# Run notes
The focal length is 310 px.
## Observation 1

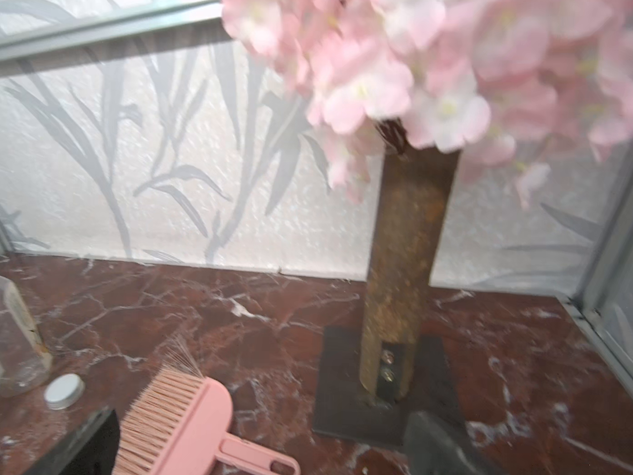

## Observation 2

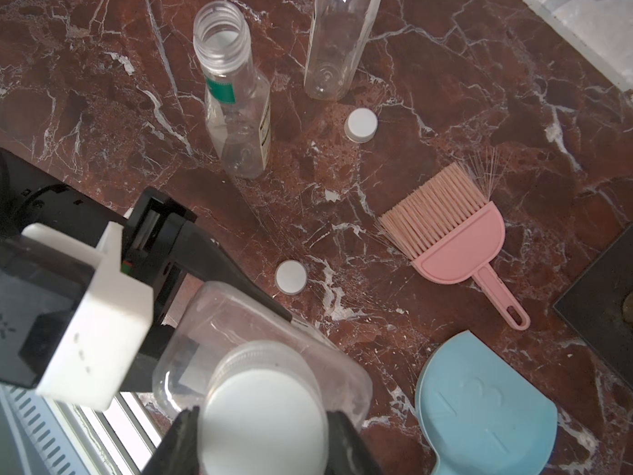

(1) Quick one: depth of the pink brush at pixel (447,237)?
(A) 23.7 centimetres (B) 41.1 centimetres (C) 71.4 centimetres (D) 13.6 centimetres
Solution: B
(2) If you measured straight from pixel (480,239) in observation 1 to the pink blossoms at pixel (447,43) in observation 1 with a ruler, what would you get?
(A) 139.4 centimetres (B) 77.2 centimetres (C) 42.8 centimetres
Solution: C
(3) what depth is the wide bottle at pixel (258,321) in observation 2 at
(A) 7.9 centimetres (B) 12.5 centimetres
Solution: B
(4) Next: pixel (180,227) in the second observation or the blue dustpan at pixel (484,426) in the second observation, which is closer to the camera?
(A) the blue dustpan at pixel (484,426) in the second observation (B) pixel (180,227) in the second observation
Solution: B
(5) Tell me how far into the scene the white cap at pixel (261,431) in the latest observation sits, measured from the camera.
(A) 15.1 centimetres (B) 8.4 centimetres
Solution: B
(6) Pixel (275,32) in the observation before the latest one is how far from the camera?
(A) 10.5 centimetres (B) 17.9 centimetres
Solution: B
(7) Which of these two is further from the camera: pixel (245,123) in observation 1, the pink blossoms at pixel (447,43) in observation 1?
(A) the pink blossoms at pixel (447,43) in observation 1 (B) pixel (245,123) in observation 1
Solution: B
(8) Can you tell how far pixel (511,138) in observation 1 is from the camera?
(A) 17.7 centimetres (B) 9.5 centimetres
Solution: A
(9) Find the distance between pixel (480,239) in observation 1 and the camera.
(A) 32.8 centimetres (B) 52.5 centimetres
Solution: B
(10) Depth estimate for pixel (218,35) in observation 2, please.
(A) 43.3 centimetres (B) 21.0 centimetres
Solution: B
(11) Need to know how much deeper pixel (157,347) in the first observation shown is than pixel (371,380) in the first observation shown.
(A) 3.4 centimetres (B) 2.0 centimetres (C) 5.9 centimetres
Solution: C
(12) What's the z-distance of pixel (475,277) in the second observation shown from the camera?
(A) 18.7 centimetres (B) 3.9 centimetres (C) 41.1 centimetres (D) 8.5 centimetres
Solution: C
